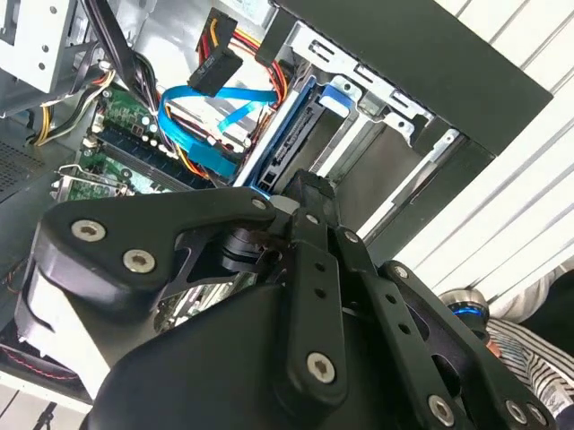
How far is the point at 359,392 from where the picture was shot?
7.0 centimetres

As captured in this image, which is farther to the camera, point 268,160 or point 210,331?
point 268,160

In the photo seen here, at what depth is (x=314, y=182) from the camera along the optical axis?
0.158m

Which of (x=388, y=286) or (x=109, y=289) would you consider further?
(x=388, y=286)

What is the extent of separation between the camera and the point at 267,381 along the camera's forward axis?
0.063m

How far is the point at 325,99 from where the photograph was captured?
18.3cm

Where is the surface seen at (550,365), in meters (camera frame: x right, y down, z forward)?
(0.490, 0.281, 0.650)

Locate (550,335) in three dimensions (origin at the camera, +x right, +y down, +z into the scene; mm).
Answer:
(511, 236, 678)

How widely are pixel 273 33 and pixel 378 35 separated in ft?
0.154

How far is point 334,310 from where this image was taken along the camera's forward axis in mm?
78

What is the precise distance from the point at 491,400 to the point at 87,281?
0.090 m

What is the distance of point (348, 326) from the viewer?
0.088 meters

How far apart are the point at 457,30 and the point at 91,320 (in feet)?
0.567

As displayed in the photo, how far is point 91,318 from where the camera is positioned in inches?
2.60

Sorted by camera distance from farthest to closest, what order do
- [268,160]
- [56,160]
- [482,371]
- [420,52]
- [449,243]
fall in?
[449,243]
[56,160]
[268,160]
[420,52]
[482,371]

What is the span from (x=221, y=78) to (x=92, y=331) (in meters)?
0.134

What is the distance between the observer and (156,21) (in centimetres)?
31.7

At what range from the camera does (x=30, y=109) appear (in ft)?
1.186

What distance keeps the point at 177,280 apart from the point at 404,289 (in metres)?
0.069

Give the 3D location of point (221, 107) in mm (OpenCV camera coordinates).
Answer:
(-64, -105, 352)

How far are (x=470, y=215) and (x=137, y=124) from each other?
0.368 meters

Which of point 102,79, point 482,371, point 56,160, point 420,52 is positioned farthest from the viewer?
point 56,160

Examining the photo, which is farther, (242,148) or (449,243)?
(449,243)
